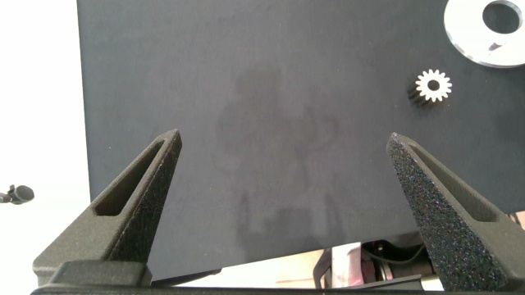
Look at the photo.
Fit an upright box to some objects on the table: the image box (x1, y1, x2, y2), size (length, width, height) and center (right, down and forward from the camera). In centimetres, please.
small metal gear: [409, 70, 452, 105]; [4.7, 4.1, 2.7]; [21.4, -7.8, 34.2] cm

